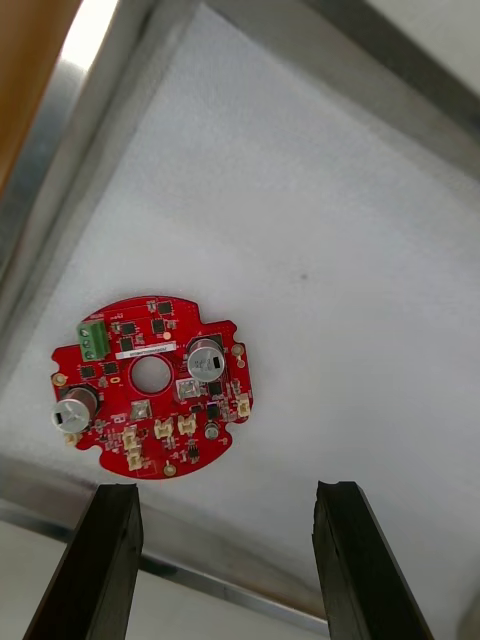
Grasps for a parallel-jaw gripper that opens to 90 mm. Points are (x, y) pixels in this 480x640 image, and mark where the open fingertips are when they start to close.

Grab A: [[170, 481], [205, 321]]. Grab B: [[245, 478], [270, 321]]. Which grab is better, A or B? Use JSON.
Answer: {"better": "A", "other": "slips"}

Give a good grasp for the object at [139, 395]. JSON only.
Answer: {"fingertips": [[174, 480], [183, 318]]}

